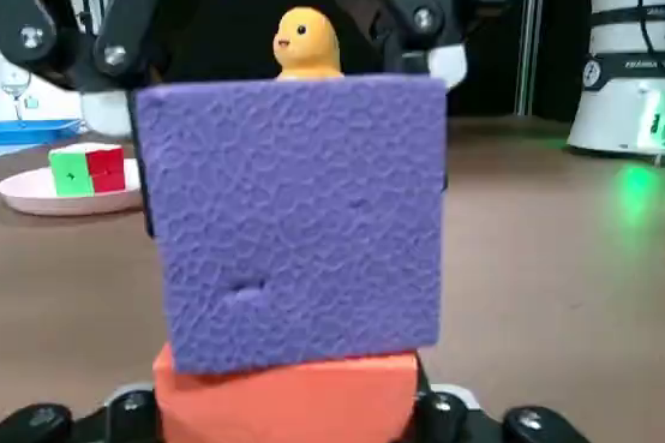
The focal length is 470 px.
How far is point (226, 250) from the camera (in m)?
0.09
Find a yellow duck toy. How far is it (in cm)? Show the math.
Pixel: (305, 46)
Opposite edges: (274, 46), (336, 40)
Apparent span = sqrt((336 - 274)^2 + (46 - 40)^2) = 62 px
Physical span ≈ 11.1 cm
Depth = focal length * physical span / apparent span = 470 * 11.1 / 62 = 84.1 cm
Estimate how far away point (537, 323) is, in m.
0.23
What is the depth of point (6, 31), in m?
0.10
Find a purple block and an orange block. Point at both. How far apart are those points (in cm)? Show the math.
Purple block: at (294, 191), depth ≈ 8.4 cm
Orange block: at (313, 424), depth ≈ 9.8 cm
Gap in the image plane ≈ 4.9 cm
Depth gap = 9.8 - 8.4 = 1.4 cm
Straight-line distance = sqrt(gap in the image plane^2 + depth gap^2) = sqrt(4.9^2 + 1.4^2) = 5.1 cm
